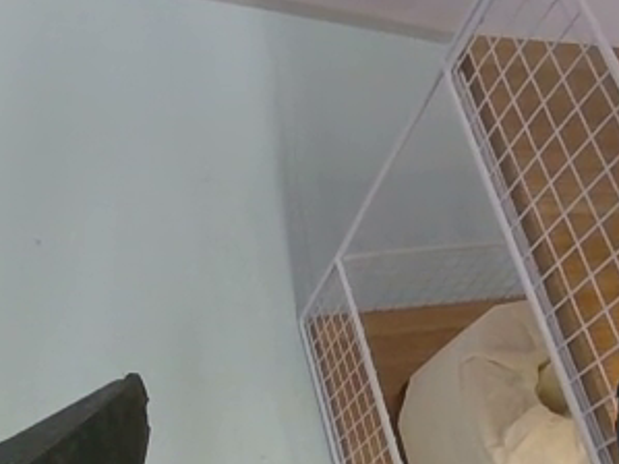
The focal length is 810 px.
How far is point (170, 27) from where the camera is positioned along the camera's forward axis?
2.118ft

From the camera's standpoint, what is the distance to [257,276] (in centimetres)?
54.3

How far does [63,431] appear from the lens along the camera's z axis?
11.7 centimetres

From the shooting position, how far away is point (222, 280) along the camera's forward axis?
1.749 feet

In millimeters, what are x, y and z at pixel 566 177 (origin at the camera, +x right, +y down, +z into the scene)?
(94, -20, 291)

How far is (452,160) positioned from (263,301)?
0.216m

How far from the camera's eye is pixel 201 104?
61.1 cm

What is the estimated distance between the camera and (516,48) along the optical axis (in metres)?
0.312

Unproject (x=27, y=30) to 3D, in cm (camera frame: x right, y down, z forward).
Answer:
(-19.7, -14.2, 60.4)

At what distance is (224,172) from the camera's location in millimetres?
583

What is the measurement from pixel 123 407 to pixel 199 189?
0.434 metres

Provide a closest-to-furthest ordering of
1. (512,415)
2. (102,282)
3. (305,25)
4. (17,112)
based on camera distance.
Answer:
(512,415)
(102,282)
(17,112)
(305,25)

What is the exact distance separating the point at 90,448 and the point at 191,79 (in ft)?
1.709

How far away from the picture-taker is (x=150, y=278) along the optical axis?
520 mm

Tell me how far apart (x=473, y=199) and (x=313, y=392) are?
0.725ft

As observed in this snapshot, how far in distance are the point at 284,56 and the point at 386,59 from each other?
0.302ft

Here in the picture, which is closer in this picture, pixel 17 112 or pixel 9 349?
pixel 9 349

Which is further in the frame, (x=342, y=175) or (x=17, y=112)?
(x=342, y=175)

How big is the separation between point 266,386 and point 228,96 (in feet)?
0.770

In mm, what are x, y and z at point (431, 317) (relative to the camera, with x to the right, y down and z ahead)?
(85, 59, 551)

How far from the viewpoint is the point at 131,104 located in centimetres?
59.3

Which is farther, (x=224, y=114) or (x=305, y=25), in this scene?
(x=305, y=25)

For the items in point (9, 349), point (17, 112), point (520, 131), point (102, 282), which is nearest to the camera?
point (520, 131)
